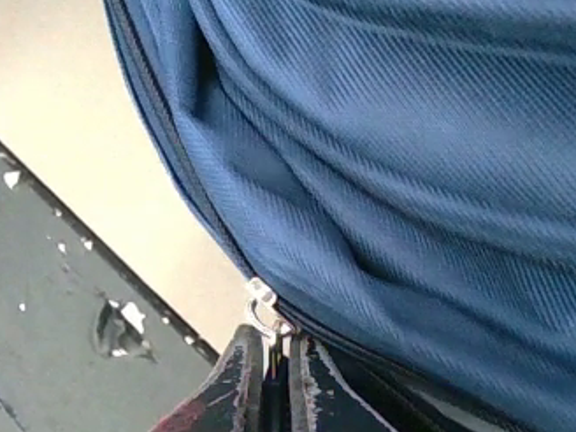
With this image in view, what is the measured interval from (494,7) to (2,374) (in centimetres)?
20.1

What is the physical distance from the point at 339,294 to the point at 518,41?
1.94 inches

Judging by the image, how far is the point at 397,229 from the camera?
0.117 m

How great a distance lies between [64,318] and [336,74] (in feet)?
0.494

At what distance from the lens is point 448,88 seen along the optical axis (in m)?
0.102

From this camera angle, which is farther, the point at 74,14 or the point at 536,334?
the point at 74,14

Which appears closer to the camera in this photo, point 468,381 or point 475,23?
point 475,23

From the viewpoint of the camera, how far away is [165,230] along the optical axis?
8.53 inches

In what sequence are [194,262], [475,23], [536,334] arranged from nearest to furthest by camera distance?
[475,23] → [536,334] → [194,262]

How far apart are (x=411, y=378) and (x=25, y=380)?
15.1 centimetres

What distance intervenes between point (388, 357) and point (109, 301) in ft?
0.406

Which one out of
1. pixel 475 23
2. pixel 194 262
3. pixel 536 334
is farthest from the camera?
pixel 194 262

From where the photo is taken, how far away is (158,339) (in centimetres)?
21.2

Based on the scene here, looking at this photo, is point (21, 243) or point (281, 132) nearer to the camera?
point (281, 132)

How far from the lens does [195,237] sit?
213mm

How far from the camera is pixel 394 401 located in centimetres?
12.5

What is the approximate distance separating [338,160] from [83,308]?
136 millimetres

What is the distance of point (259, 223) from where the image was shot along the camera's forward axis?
12.1cm

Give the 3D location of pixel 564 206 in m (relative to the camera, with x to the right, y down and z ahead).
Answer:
(0.040, -0.001, 0.098)

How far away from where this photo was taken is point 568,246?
0.101 meters

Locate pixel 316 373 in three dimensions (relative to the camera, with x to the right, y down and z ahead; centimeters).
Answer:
(0.5, 2.6, 11.1)

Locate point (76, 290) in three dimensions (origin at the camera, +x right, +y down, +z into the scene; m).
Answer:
(-0.069, 0.024, 0.224)

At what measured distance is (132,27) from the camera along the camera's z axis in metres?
0.137
